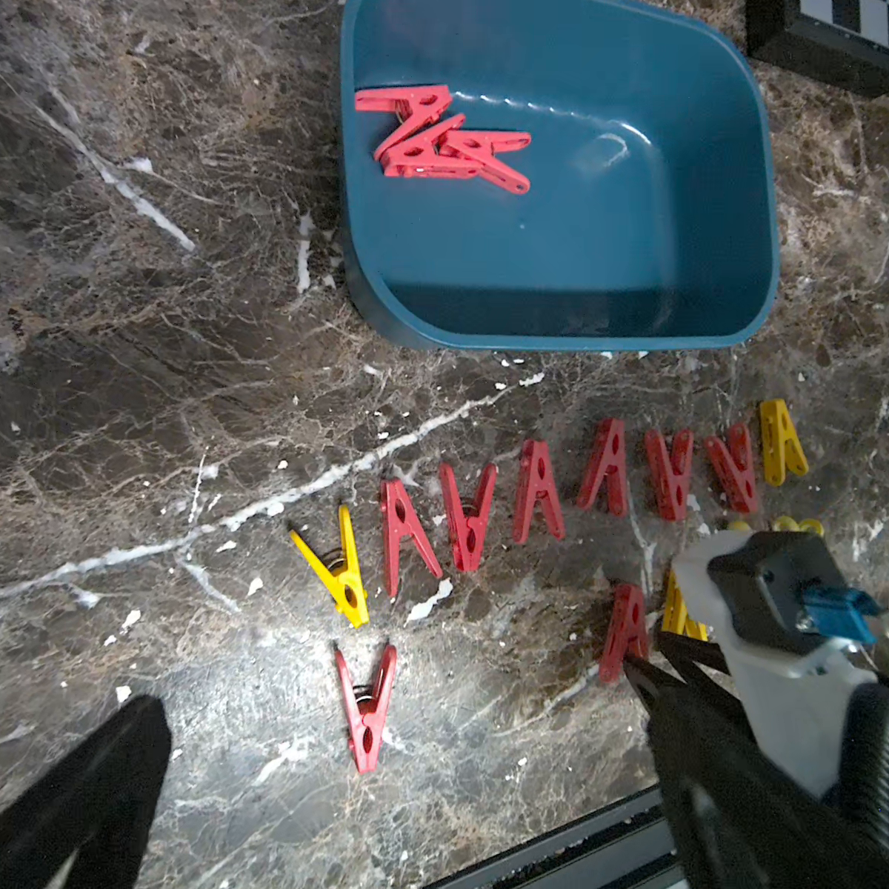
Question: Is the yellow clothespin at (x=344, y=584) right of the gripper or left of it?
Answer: left

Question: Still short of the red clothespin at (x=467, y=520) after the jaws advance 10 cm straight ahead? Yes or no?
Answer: yes

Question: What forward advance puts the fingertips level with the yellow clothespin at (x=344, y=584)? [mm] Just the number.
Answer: 125

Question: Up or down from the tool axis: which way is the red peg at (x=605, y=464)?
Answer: down

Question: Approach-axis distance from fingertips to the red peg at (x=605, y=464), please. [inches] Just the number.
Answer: 7.7

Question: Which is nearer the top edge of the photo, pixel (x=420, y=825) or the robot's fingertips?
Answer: the robot's fingertips

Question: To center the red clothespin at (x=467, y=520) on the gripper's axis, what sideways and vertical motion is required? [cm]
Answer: right 3.5, down 7.3

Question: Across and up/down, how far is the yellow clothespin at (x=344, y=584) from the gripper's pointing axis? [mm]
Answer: left 29, down 86

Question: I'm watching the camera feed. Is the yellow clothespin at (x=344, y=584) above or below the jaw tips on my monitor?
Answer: above

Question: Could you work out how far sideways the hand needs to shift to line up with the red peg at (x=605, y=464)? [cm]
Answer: right 12.1

